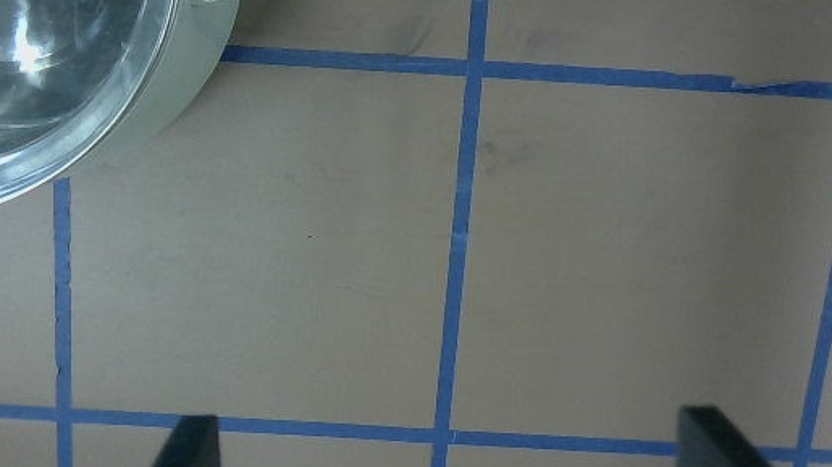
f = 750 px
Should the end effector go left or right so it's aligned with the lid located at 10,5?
From the hand's current position, the lid located at 10,5 is to the left.
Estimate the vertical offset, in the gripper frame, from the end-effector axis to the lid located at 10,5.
The up/down offset of the lid located at 10,5 from the tool axis, in the gripper's frame, is 0.112 m up.
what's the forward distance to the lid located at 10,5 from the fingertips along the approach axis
The fingertips would draw level with the lid located at 10,5 after a forward move of 0.243 m.
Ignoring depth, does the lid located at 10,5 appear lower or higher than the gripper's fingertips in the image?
The lid located at 10,5 is higher in the image.
